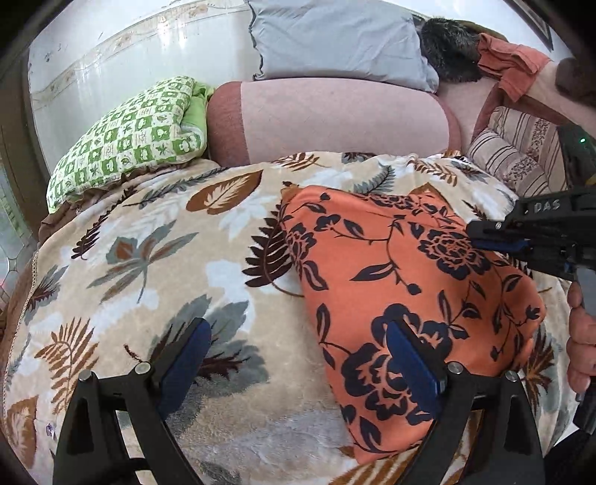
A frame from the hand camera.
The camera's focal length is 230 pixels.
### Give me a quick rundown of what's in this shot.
A gripper's jaws reach over a bed with a leaf-print cover and an orange floral fabric item on it, with pillows and cushions behind and a hand holding a black device at the right.

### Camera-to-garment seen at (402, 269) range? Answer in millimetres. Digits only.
173

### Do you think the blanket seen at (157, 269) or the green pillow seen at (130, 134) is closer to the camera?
blanket

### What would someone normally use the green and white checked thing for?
It's normally used to rest your head on when lying down.

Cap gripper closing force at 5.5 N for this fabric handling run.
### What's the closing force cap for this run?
5.5 N

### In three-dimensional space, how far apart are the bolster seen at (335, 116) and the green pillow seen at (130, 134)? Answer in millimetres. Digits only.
489

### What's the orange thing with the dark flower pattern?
A pillow or folded piece of fabric

